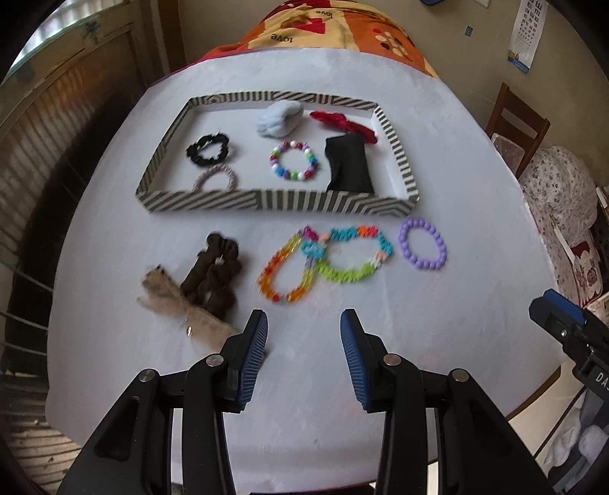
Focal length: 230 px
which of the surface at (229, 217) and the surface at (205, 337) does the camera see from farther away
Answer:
That would be the surface at (229, 217).
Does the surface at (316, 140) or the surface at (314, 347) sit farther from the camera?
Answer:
The more distant is the surface at (316, 140).
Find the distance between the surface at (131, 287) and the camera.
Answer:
Roughly 203 mm from the viewpoint.
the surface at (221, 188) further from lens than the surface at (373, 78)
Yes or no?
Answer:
no
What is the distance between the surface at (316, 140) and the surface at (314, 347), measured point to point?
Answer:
I get 276 mm.
